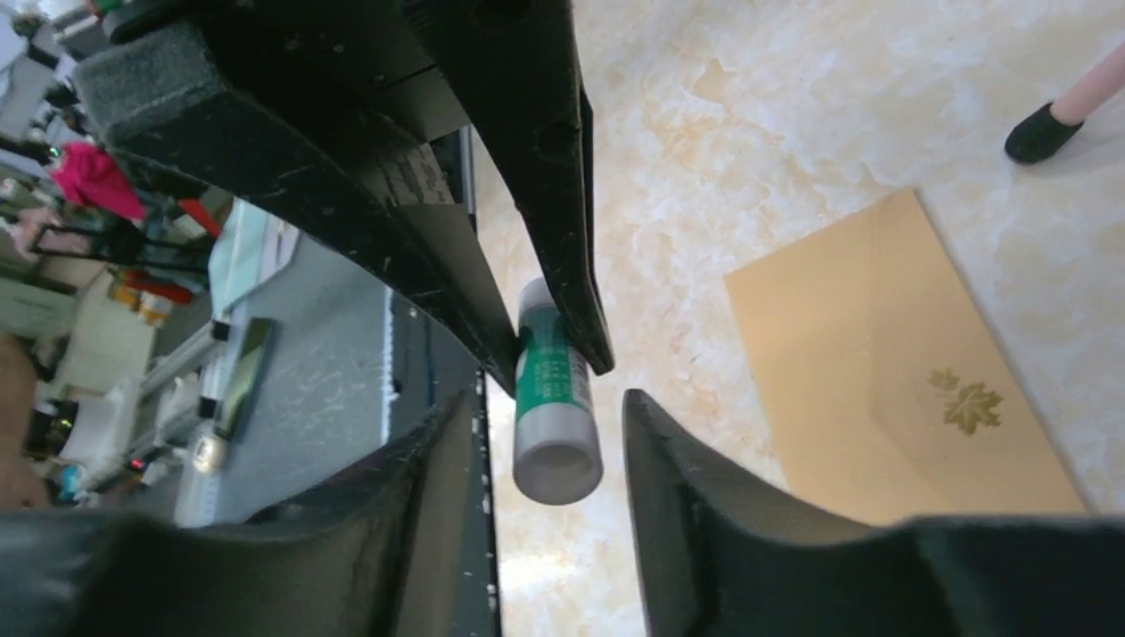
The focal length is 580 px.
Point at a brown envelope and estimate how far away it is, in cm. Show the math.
Position in the image: (904, 424)
Edges: (780, 458), (995, 346)
Apparent size = √((995 − 780)² + (458 − 346)²) = 242 px
Real size ≈ 11.1 cm
Depth = focal length × real size ÷ apparent size = 580 × 11.1 ÷ 242 = 26.6 cm
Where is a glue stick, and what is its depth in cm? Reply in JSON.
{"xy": [556, 470], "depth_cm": 12.1}
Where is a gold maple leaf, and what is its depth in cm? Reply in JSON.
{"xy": [970, 410], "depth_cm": 25.4}
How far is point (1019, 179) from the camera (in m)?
0.270
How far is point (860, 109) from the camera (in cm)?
33.2
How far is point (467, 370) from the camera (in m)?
0.482
